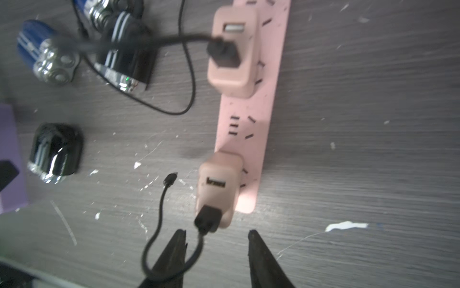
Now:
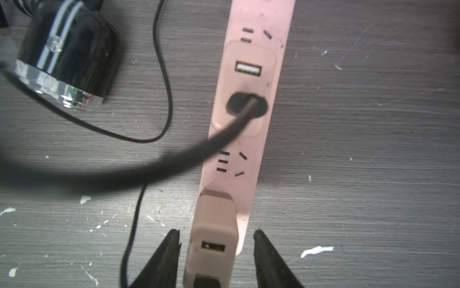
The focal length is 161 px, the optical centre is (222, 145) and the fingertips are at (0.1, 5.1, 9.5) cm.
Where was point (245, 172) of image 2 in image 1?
[255, 134]
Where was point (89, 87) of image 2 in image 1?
[135, 75]
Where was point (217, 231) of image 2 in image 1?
[219, 170]
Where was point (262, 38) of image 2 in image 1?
[265, 6]
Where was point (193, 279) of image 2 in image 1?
[201, 207]
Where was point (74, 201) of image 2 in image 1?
[130, 166]
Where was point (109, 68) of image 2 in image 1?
[148, 60]
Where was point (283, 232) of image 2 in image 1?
[303, 202]
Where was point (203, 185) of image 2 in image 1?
[218, 147]
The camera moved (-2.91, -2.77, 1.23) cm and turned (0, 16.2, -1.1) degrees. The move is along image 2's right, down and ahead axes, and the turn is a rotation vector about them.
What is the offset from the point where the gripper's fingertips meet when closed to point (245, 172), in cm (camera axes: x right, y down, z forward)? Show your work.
In image 1: (255, 134)
Lens distortion: small
Without the rotation = (255, 134) rotated by (0, -16.2, 1.1) degrees = (209, 134)
Disparity in y = 134 − 172 = -38 px
Pixels from centre = 134 − 145 = -11 px
Depth = (focal length × move down − pixels from centre × move ahead) ÷ disparity = (161 × (-2.77) − (-11) × 1.23) ÷ (-38) = (-445.97 − (-13.53)) ÷ (-38) = -432.44 ÷ (-38) = 11.4 cm
Right of the camera = (x − centre x) × depth ÷ focal length = (245 − 222) × 11.4 ÷ 161 = 1.6 cm
Down from the camera = (y − centre y) × depth ÷ focal length = (172 − 145) × 11.4 ÷ 161 = 1.9 cm
From the fingertips = (right, down, depth) − fingertips = (1.6, 1.9, 11.4) − (0.1, 5.1, 9.5) = (1.5, -3.2, 1.9) cm
Between the fingers? no
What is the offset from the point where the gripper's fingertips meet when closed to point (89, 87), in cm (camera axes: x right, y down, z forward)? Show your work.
In image 1: (135, 75)
Lens distortion: small, but non-square pixels can throw off triangulation
Depth by eye ≈ 12.1 cm
Right of the camera ≈ -10.0 cm
Down from the camera ≈ -4.0 cm
From the fingertips = (right, down, depth) − fingertips = (-10.0, -4.0, 12.1) − (0.1, 5.1, 9.5) = (-10.1, -9.1, 2.6) cm
Between the fingers? no
